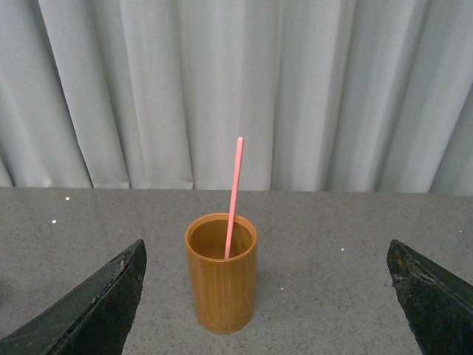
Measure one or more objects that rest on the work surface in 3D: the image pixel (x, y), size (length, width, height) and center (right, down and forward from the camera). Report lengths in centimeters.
1. brown cup: [224, 290], [8.0, 7.9, 12.9], [-1.7, 12.3, 36.6] cm

